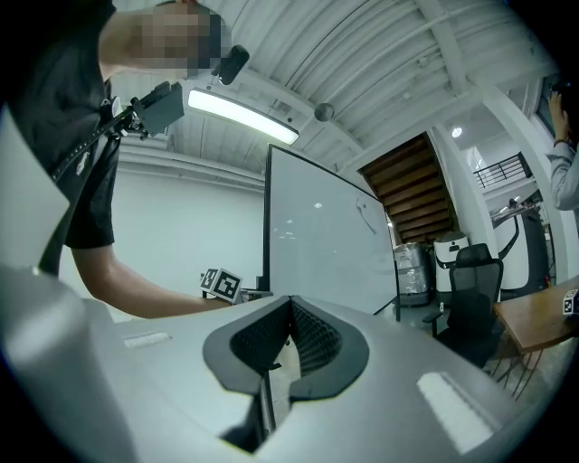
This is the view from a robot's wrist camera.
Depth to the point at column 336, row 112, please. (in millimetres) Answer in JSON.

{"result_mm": 1300}

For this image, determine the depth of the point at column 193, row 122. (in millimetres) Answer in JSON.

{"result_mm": 1258}

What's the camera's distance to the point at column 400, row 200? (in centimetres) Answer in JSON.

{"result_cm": 210.6}

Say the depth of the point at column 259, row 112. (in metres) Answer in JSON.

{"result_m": 1.054}

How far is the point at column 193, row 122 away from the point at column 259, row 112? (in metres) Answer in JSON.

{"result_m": 1.003}

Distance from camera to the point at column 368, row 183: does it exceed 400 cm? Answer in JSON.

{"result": false}

